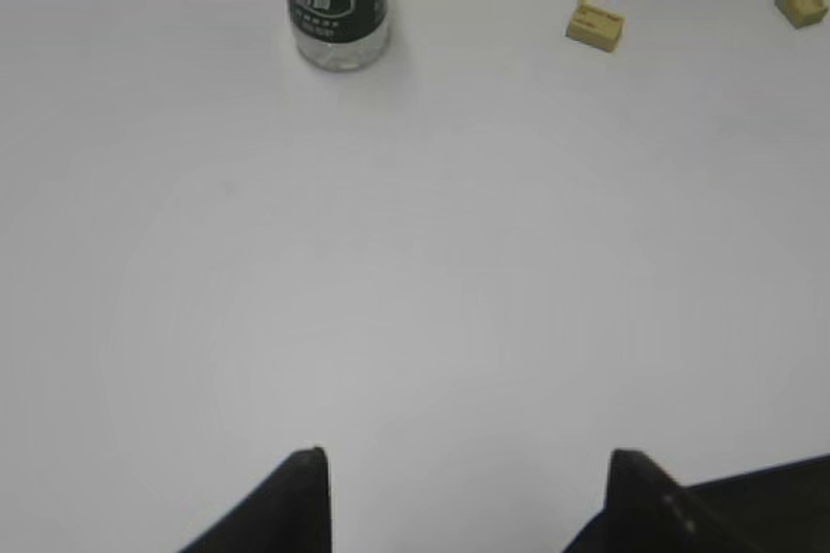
What's the spacing between the jaw tips and the small tan rectangular eraser located at (596,27)? Give it in inches. Digits only.
16
What's the spacing between the jaw tips and the bottle? Give it in inches. Digits only.
14
